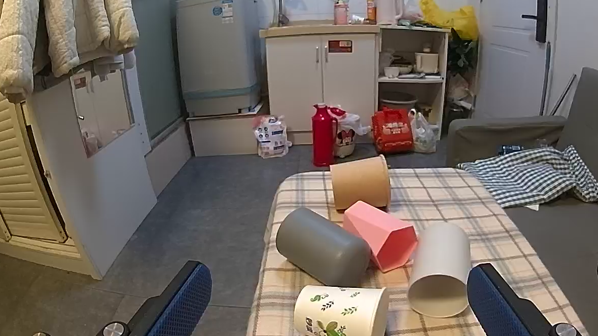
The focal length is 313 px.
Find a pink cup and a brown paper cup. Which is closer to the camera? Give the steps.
Pink cup: at (380, 234), depth ≈ 37.0 cm
Brown paper cup: at (360, 182), depth ≈ 47.4 cm
Compare the depths: 37.0 < 47.4
Closer to the camera: pink cup
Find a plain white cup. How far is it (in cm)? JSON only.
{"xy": [439, 269], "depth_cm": 29.7}
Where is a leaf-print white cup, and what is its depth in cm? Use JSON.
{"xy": [341, 320], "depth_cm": 26.0}
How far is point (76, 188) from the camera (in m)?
0.848
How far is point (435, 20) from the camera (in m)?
1.938
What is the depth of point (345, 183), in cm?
47.6
